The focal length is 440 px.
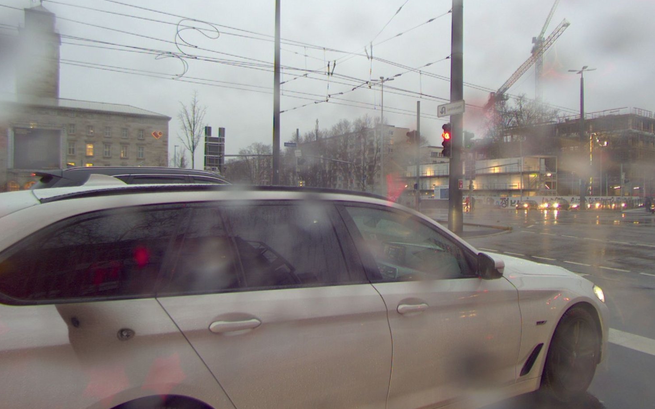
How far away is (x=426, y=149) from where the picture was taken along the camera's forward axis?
1512 cm

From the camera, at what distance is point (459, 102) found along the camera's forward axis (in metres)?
14.3

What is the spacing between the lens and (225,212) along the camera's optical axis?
2.17 meters

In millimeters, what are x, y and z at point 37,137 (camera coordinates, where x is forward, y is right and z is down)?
(46078, -30938, -6906)

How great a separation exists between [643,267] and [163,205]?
9.12 metres

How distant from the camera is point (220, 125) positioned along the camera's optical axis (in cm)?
4224

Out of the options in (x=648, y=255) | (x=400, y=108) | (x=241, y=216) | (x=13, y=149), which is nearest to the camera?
(x=241, y=216)

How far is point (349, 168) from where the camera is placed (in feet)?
175

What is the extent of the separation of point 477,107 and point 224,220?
13.6 m

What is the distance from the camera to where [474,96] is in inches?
563

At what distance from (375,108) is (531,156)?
70199 millimetres

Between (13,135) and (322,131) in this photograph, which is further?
(13,135)

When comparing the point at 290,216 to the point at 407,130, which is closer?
the point at 290,216

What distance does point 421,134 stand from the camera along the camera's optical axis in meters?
15.2

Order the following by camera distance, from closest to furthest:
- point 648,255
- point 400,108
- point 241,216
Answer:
1. point 241,216
2. point 648,255
3. point 400,108

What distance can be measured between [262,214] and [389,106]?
13.6m

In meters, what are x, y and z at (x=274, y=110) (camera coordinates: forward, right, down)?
(22.90, -2.80, -4.74)

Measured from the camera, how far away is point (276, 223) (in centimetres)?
227

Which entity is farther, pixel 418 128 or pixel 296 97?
pixel 296 97

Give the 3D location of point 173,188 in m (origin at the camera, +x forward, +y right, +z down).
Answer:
(2.04, -0.72, -0.07)

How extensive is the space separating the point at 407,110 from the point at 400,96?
0.54m

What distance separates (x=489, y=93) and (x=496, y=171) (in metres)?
69.6

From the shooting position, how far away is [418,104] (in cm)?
1503
